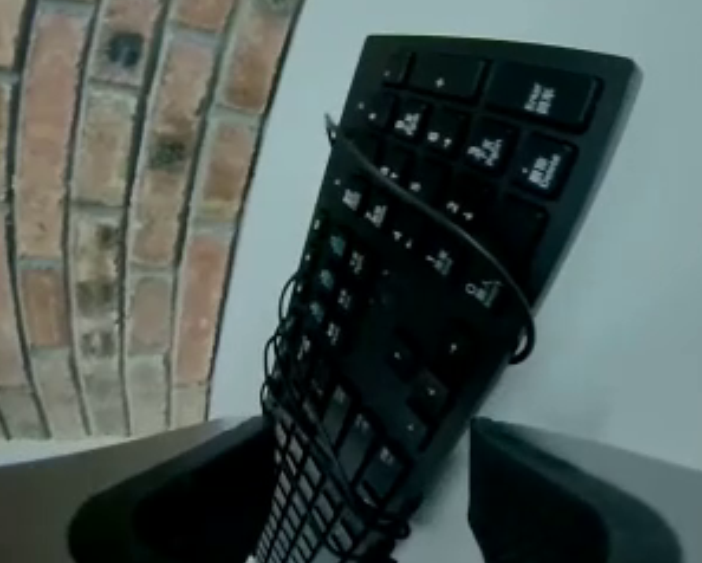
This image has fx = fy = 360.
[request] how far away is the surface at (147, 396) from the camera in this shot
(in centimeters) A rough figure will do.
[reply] 52 cm.
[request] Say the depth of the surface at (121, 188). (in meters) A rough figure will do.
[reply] 0.36 m.
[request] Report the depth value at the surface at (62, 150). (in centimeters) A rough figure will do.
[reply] 31 cm.
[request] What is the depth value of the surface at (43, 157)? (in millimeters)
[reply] 300 mm.
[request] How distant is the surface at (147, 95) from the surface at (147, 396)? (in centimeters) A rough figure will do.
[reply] 44 cm.
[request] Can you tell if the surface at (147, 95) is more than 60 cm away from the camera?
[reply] Nope.
